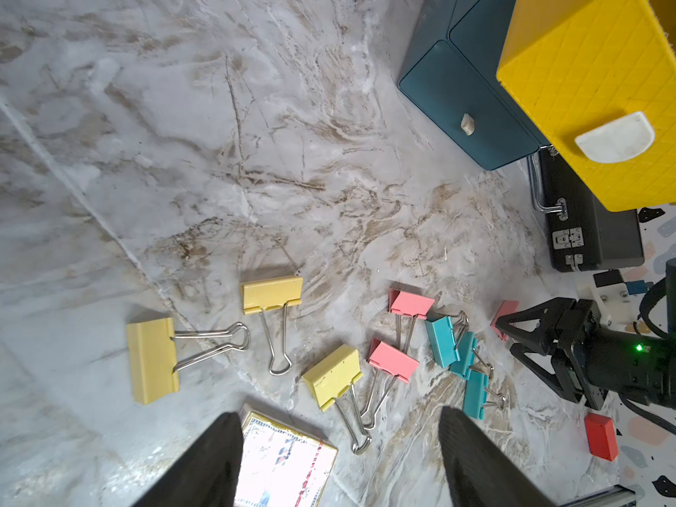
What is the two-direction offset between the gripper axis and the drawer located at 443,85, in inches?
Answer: You'd move 5 in to the right and 4 in up.
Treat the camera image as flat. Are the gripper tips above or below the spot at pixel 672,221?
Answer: In the camera image, the gripper tips are below the spot at pixel 672,221.
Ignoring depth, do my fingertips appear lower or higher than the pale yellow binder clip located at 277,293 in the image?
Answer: In the image, the fingertips appear lower than the pale yellow binder clip located at 277,293.
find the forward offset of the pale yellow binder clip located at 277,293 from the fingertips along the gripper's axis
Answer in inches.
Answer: Around 6 in forward.
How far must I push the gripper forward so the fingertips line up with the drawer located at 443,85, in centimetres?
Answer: Around 32 cm to go.
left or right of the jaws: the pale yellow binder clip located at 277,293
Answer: That's left.
